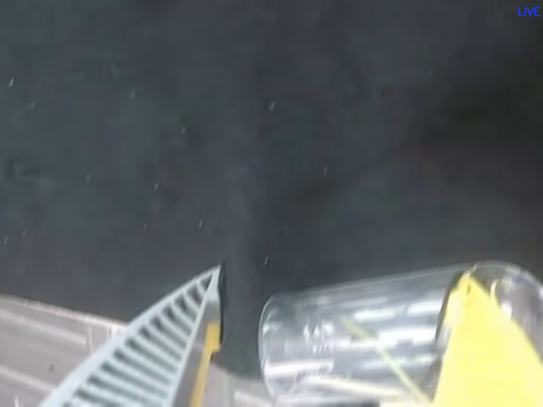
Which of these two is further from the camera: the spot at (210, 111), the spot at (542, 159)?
spot at (210, 111)

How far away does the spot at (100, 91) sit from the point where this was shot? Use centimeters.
24.4

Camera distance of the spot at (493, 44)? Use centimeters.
15.9

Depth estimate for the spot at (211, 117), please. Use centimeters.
21.6

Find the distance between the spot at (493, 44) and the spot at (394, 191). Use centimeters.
5.9

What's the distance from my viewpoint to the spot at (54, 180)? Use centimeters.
28.3

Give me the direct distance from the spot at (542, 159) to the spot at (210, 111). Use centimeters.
12.9

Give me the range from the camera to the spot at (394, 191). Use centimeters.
18.9

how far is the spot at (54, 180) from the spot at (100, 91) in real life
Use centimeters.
6.9

